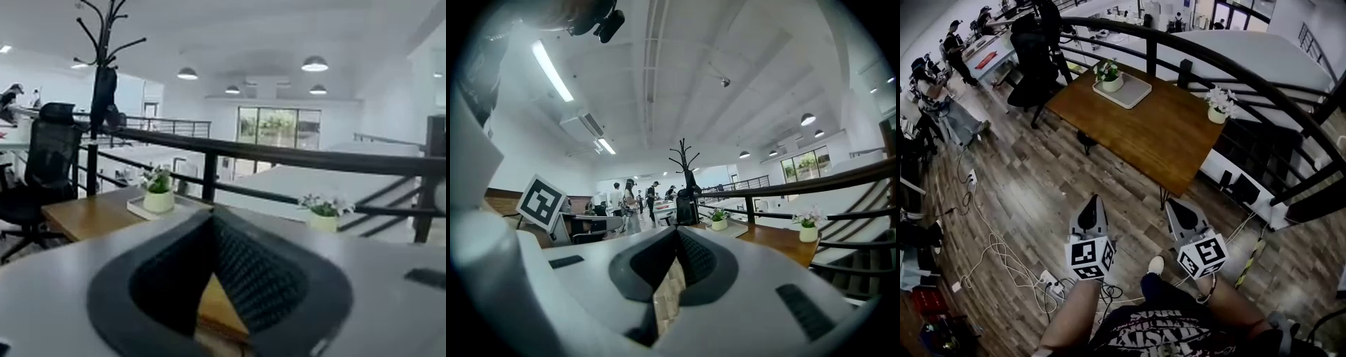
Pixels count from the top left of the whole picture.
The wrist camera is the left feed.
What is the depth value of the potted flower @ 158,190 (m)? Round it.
0.86 meters, roughly.
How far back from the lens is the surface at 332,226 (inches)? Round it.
The surface at 332,226 sits about 31 inches away.
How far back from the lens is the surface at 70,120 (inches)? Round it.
Its depth is about 57 inches.
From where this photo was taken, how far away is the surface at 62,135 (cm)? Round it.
Somewhere near 146 centimeters.
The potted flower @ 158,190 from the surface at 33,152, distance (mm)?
They're about 1417 millimeters apart.
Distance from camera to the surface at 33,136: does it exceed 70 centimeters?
Yep.
